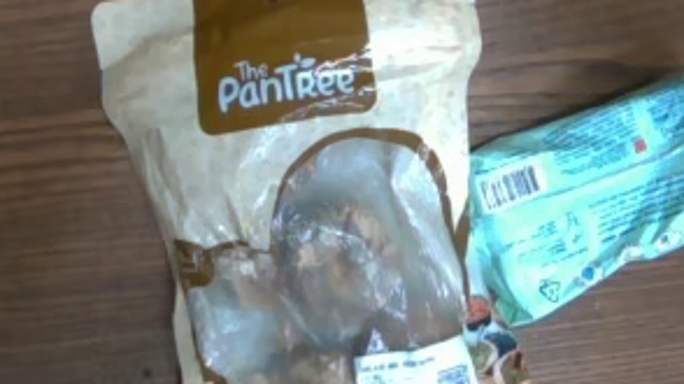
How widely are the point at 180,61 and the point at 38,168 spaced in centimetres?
7.8

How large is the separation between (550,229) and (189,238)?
151 millimetres

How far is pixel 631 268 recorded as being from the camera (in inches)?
14.07

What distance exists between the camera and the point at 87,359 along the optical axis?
32.7cm

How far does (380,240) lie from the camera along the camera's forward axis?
0.31 m

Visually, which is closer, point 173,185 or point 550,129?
point 173,185

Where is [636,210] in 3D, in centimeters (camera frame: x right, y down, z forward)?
(12.4, 0.7, 32.5)

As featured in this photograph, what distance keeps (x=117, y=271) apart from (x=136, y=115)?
70 millimetres

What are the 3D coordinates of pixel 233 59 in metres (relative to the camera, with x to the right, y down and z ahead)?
(-0.042, -0.052, 0.290)

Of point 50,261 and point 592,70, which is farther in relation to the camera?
point 592,70

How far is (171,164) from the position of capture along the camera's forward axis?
0.29 metres

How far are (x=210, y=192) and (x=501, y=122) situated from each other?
13.4 centimetres

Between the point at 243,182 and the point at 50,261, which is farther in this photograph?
the point at 50,261

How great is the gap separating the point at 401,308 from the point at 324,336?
0.107ft

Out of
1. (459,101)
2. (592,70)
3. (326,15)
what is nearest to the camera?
(326,15)

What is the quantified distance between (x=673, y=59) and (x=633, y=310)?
0.386 feet

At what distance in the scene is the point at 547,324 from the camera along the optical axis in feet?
1.17

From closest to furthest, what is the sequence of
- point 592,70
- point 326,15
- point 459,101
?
point 326,15
point 459,101
point 592,70

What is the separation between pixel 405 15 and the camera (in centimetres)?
29.2

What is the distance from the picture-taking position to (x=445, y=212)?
0.32m

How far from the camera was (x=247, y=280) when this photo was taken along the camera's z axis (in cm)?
30.5

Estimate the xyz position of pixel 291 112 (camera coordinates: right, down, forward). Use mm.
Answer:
(-19, -31, 288)

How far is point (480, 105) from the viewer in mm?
336
